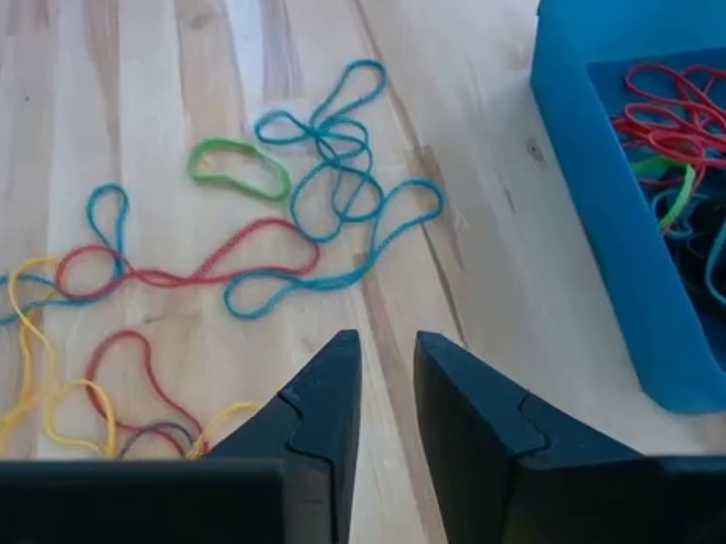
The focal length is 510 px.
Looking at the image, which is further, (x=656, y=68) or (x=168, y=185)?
(x=656, y=68)

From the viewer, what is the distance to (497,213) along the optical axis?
302 millimetres

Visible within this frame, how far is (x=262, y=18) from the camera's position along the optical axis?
38.8 cm

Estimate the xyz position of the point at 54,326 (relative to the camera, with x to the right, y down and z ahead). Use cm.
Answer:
(-17.1, 3.0, 27.6)

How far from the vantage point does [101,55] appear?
0.374 m

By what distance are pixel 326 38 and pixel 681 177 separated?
25.2cm

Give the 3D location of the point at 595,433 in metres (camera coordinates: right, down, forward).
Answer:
(0.030, 0.021, 0.066)

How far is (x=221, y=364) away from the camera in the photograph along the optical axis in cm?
26.5

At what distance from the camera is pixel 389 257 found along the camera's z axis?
291mm

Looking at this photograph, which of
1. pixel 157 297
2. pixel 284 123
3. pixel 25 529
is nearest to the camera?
pixel 25 529

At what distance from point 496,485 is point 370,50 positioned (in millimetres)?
354

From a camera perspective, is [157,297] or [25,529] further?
[157,297]

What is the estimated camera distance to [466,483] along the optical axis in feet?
0.254

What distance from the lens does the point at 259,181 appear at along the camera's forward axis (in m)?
0.317

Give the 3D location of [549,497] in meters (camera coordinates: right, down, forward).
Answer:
(0.020, 0.024, 0.054)

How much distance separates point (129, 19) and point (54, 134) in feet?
0.391

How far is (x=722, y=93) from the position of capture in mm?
338

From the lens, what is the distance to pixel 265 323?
0.274 m

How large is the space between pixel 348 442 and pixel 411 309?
20.7 cm

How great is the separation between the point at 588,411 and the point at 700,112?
8.33 inches

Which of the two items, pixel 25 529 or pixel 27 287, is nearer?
pixel 25 529

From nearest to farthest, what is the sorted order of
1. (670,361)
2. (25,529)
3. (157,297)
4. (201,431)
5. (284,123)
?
(25,529) → (670,361) → (201,431) → (157,297) → (284,123)

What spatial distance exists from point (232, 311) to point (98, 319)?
2.99 inches
